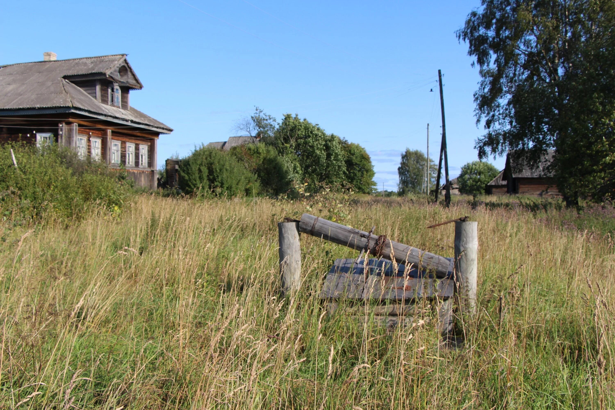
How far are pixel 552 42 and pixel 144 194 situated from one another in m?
19.2

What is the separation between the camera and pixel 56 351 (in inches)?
107

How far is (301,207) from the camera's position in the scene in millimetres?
8883

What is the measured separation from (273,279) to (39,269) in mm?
2500

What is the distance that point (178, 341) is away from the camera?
2834mm

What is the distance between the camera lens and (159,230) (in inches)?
254

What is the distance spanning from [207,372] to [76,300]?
207cm

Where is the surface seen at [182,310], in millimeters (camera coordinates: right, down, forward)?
(-930, 783, 3094)

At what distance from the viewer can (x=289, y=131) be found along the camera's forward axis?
44219mm

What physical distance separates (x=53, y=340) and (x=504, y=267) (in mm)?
4775

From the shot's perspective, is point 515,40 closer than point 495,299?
No

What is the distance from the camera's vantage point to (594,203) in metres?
14.4

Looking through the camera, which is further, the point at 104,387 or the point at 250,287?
the point at 250,287

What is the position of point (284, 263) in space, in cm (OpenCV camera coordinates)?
(-21, 53, 377)

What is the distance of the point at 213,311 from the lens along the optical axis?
13.2 feet

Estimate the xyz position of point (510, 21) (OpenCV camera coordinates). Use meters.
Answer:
(9.75, -8.81, 19.97)

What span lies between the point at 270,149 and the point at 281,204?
1935 cm

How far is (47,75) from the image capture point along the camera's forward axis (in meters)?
20.5

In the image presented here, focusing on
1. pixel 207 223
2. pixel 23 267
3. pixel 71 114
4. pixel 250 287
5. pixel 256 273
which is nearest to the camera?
pixel 23 267

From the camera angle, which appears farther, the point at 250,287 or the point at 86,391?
the point at 250,287

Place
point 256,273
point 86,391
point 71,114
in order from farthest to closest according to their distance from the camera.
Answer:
1. point 71,114
2. point 256,273
3. point 86,391

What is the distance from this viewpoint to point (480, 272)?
473 centimetres

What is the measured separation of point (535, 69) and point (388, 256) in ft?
70.5
